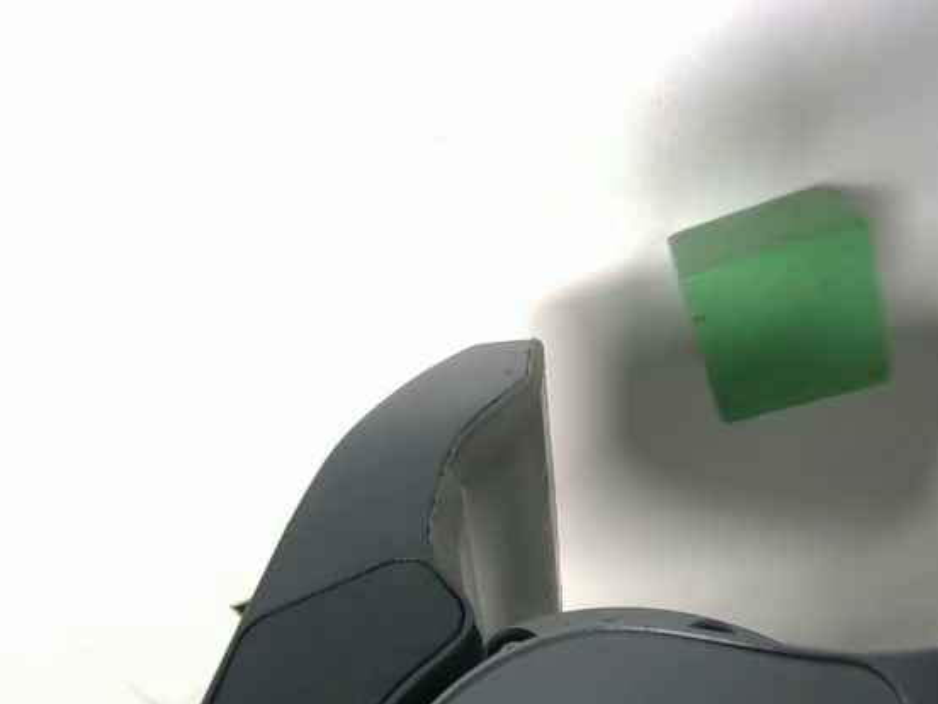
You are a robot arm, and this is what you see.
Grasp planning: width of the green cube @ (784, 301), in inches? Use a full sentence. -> Width-wise, the green cube @ (784, 301) comes in at 1.6 inches.
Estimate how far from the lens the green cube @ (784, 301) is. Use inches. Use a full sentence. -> In camera coordinates, the green cube @ (784, 301) has a depth of 5.8 inches.
